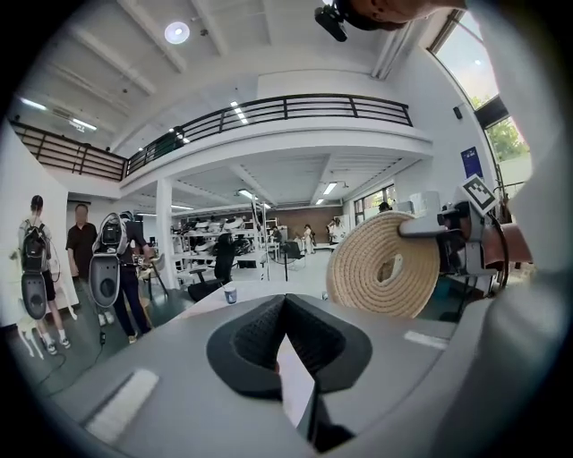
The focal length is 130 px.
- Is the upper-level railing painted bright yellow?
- No, the railing is dark.
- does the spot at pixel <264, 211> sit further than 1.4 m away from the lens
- yes
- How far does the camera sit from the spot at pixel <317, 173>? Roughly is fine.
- 3.5 m
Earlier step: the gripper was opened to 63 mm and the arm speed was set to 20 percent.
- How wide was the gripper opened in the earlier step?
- 63 mm
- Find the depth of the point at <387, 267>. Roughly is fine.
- 0.2 m
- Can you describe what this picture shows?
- A fisheye view from a gripper shows a round woven beige object held up over a grey table in a large white workshop, with people standing on the left and a railed balcony above.
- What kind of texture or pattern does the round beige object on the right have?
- Coiled, woven rope-like rings
